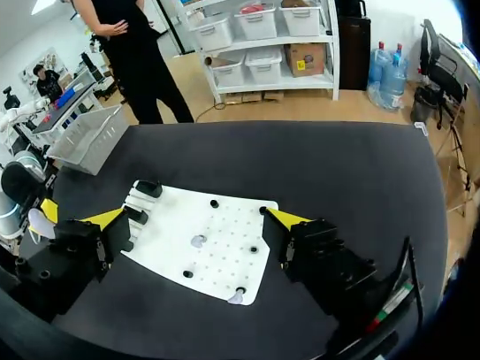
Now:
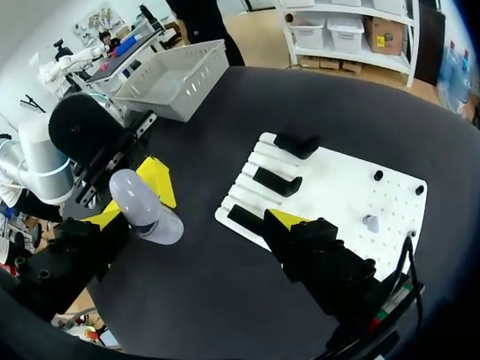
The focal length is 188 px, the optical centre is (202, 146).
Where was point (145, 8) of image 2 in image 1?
[86, 56]
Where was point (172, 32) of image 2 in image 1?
[111, 79]
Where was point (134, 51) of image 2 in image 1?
[73, 103]
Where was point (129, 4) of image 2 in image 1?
[73, 50]
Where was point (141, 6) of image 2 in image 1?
[83, 54]
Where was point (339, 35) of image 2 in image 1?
[257, 69]
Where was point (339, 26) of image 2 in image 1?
[256, 61]
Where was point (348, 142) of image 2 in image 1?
[196, 180]
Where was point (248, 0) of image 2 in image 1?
[181, 43]
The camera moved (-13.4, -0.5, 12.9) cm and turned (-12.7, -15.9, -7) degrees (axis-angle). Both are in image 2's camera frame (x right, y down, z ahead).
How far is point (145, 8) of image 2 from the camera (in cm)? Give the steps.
Match in image 1: (86, 56)
Lens distortion: too large to triangulate
Depth ≈ 303.8 cm
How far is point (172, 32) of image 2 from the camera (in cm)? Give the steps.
Match in image 1: (111, 79)
Lens distortion: too large to triangulate
Depth ≈ 336.7 cm
